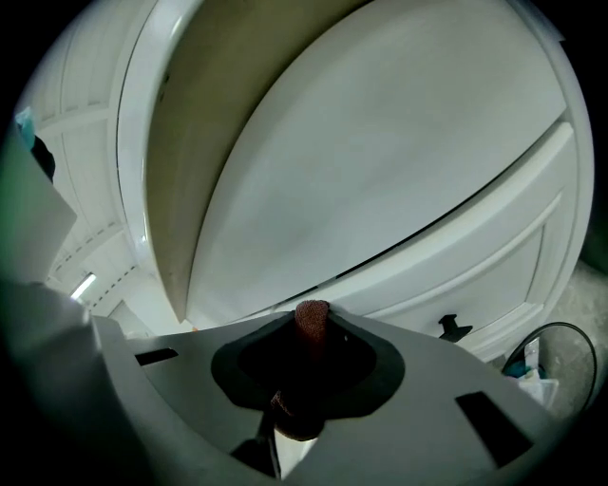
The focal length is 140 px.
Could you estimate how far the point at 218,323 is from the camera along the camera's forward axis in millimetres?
218

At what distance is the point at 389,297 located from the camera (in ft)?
0.23

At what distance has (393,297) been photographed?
0.228 feet

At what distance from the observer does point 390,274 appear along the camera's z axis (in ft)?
0.21

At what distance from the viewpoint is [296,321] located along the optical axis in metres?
0.09

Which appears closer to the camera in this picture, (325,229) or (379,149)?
(379,149)

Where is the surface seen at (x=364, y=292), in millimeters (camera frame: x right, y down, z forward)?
(31, 28, 74)

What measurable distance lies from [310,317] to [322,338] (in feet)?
0.06

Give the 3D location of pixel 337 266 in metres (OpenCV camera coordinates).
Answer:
(0.016, 0.013, 0.076)

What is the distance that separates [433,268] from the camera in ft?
0.18

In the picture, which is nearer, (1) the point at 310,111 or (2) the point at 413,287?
(1) the point at 310,111

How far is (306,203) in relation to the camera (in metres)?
0.06

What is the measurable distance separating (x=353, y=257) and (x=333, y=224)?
2.1 centimetres

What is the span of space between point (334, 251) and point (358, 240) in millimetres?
13

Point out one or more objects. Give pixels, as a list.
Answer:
- small black knob [454, 328]

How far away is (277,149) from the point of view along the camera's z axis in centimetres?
5.4

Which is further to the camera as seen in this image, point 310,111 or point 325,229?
point 325,229

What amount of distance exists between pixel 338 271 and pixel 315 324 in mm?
45
